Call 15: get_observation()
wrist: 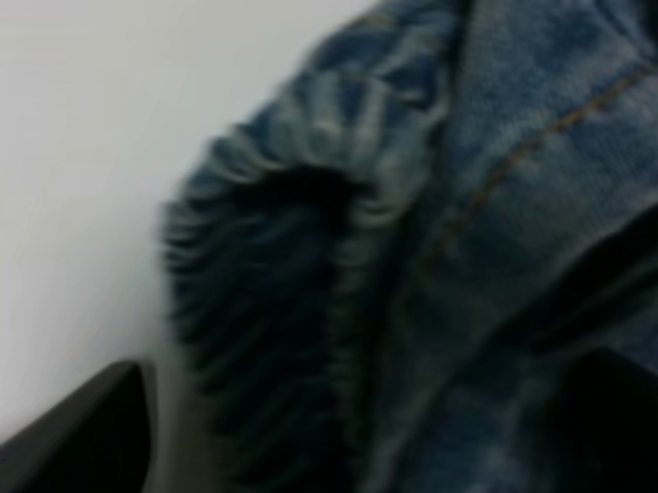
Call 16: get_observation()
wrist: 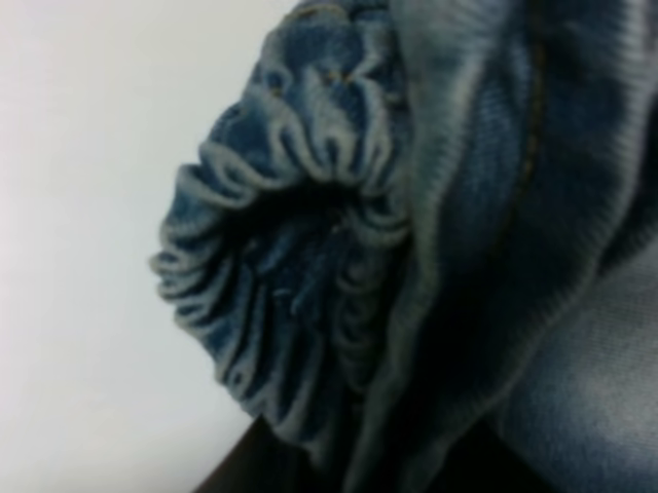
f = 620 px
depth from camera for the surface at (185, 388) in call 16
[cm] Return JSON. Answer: {"value_cm": 14.1}
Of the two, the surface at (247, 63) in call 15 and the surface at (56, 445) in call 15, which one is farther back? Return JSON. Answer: {"value": "surface at (247, 63) in call 15"}
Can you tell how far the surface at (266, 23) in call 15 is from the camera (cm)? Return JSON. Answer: {"value_cm": 12.7}
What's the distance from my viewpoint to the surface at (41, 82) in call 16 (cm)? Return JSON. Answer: {"value_cm": 13.1}
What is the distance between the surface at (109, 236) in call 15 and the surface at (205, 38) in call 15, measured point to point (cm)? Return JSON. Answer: {"value_cm": 4.3}
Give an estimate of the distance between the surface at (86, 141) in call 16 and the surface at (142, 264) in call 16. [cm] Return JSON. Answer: {"value_cm": 2.9}
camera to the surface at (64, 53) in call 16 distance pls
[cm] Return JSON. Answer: {"value_cm": 13.3}
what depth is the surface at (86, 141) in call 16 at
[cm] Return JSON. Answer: {"value_cm": 13.4}
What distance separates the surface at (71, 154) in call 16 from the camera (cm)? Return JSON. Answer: {"value_cm": 13.3}
